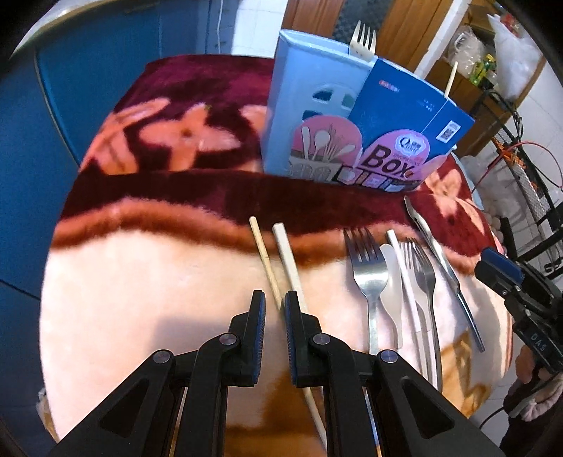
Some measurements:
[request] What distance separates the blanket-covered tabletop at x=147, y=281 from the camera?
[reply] 120 mm
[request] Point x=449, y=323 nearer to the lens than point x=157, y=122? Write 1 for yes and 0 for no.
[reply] 1
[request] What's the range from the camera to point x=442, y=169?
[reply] 268 mm
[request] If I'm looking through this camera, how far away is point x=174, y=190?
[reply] 150 mm
